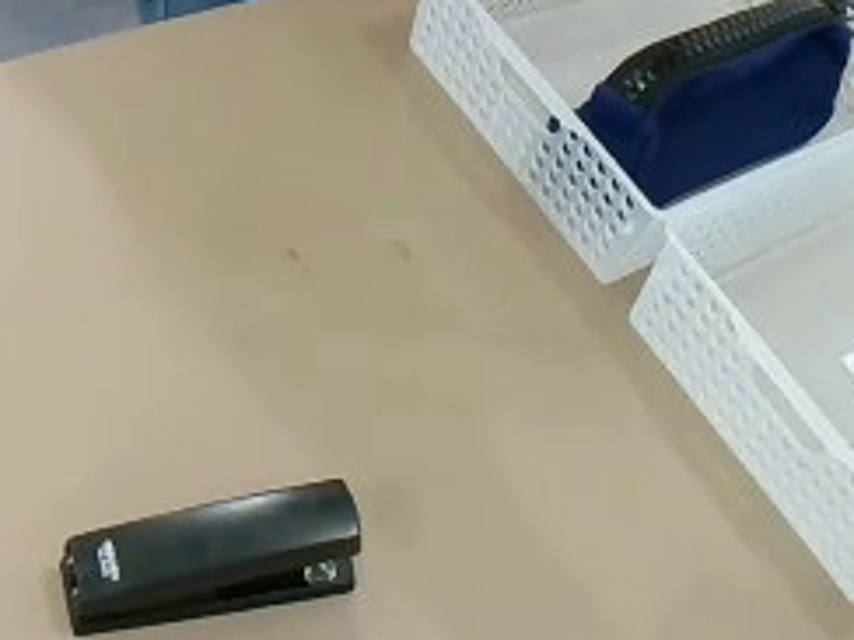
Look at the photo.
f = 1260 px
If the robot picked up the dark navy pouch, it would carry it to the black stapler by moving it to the left in the frame.
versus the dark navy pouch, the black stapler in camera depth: closer
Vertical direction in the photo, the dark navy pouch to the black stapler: down.
